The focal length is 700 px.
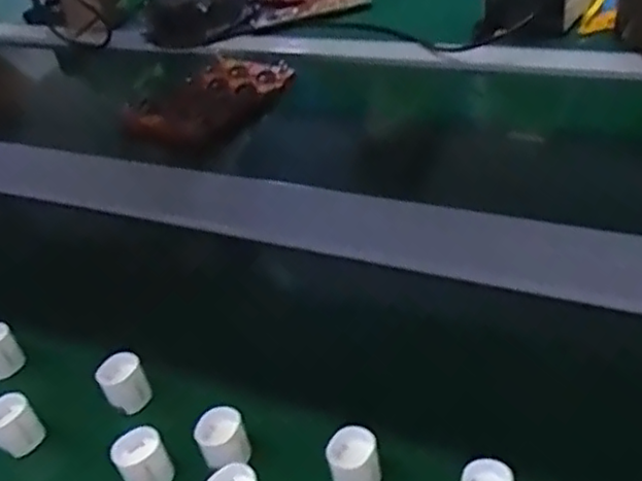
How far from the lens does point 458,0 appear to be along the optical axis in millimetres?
1104

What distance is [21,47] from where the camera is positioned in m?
1.326

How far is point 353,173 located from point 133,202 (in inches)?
30.82

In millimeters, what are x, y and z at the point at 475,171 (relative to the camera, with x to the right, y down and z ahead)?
(338, -151, 1524)

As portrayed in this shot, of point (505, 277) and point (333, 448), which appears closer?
point (333, 448)

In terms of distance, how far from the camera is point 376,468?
435 mm

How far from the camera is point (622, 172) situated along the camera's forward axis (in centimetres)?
106.3

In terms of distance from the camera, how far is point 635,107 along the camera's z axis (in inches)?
38.94

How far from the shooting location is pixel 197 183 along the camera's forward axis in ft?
2.711

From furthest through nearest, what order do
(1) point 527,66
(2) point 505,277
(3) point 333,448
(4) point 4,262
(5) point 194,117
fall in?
1. (4) point 4,262
2. (5) point 194,117
3. (1) point 527,66
4. (2) point 505,277
5. (3) point 333,448

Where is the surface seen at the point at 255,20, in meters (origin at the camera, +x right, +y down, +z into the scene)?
(-0.098, -0.329, 1.060)

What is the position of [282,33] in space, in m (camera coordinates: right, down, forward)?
(-0.058, -0.318, 1.088)

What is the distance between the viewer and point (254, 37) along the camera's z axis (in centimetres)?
107.5

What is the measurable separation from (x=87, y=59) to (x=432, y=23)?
565 mm

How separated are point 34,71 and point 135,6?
426 mm

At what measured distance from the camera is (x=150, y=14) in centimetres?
112.1

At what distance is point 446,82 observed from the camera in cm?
138.1

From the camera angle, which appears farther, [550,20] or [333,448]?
[550,20]

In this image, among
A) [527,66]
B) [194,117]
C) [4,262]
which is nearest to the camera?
[527,66]

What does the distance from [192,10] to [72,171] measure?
0.340m

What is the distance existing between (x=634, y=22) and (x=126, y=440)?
2.342 ft

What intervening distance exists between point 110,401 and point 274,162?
3.187 feet

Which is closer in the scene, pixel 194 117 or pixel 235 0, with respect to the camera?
pixel 194 117
